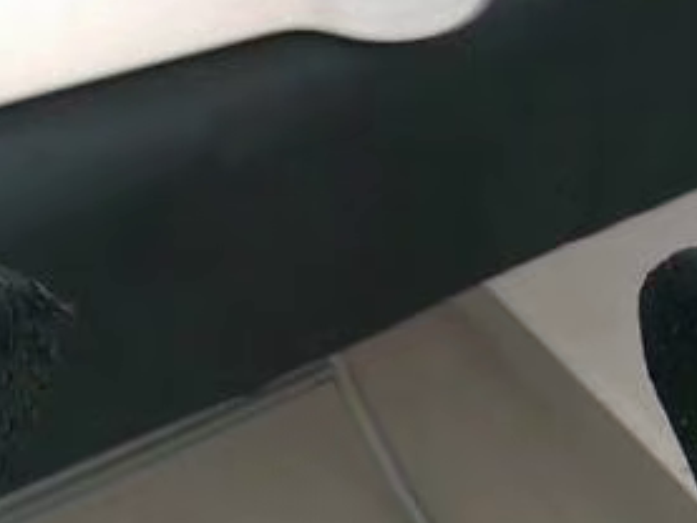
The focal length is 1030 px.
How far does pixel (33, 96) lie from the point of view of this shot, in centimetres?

23 centimetres

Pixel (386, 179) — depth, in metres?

0.26 metres

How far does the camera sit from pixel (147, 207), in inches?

9 inches

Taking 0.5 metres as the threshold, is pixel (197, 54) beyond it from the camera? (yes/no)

no

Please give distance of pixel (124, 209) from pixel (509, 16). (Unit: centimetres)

11 centimetres

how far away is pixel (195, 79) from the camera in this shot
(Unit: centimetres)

24 centimetres

